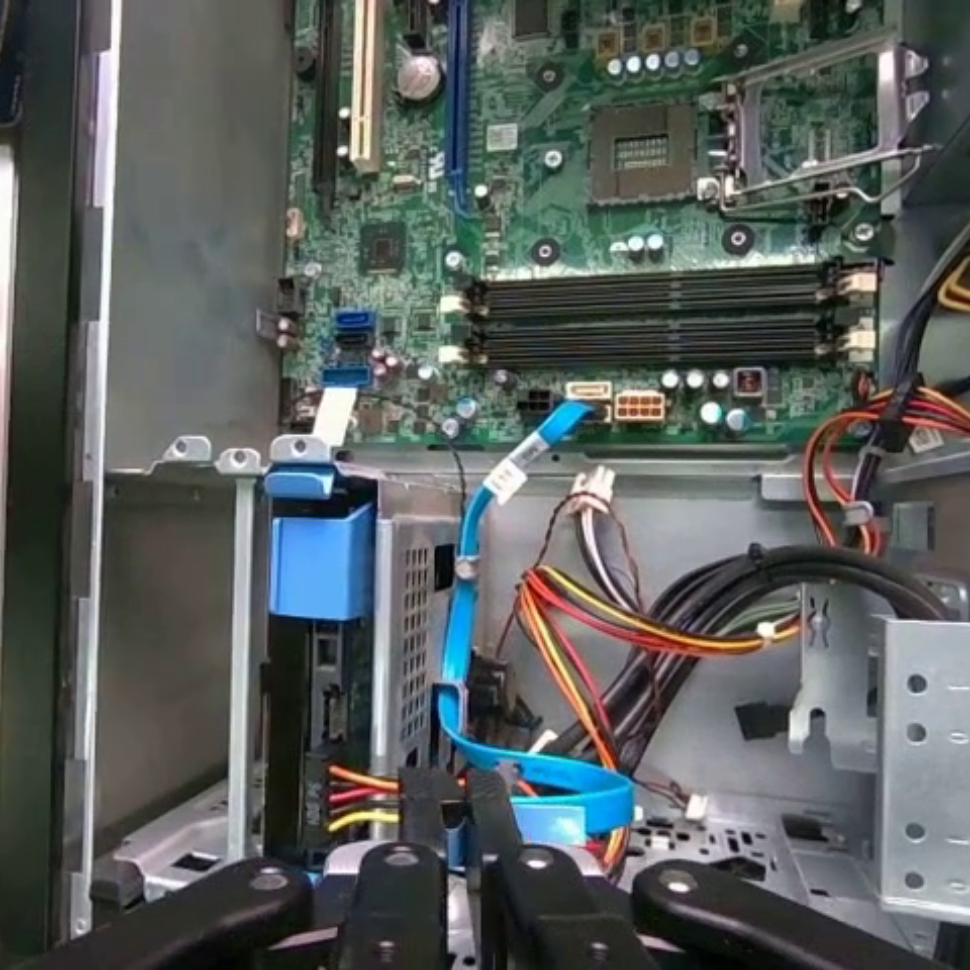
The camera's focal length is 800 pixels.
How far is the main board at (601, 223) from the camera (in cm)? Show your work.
True size ≈ 24.4 cm
Opposite edges: (287, 223), (882, 223)
Apparent size = 882 - 287 = 595 px
Depth = focal length * true size / apparent size = 800 * 24.4 / 595 = 32.8 cm
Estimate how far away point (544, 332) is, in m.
0.330
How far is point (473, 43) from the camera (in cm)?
34.8
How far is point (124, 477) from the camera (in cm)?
23.1
